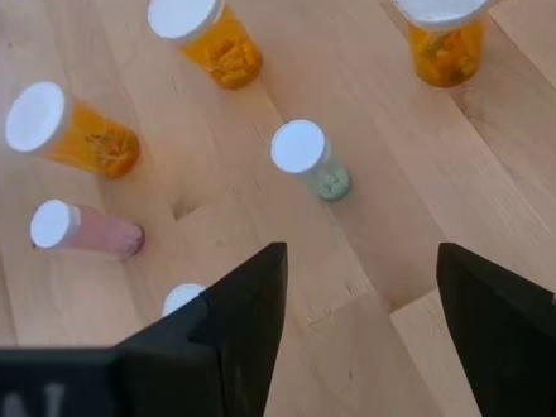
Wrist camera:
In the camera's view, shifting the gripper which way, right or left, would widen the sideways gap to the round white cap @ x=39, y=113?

right

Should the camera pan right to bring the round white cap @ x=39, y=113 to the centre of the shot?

no

